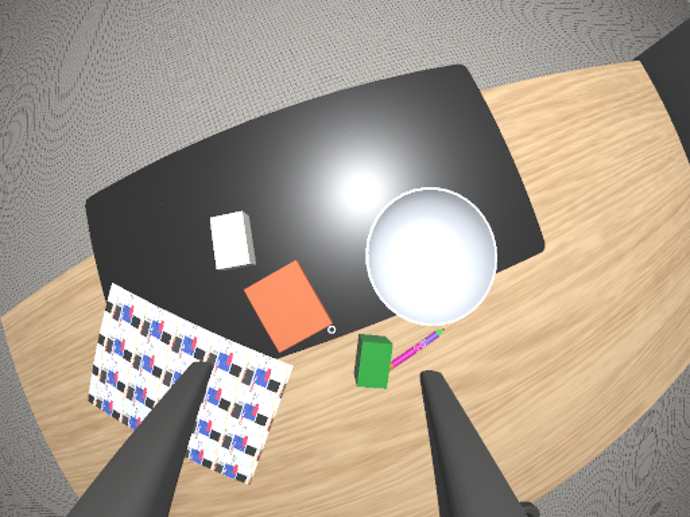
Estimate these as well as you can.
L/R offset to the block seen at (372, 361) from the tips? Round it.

Something like 4 centimeters right.

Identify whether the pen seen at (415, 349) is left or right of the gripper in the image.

Pretty sure it's right.

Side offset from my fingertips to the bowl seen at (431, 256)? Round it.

My estimate is 12 centimeters right.

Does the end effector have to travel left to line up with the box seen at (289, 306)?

yes

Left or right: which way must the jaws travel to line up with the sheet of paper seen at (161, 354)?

Left for the sheet of paper seen at (161, 354).

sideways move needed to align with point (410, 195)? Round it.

Around 9 centimeters right.

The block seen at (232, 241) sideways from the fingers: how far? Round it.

Around 13 centimeters left.

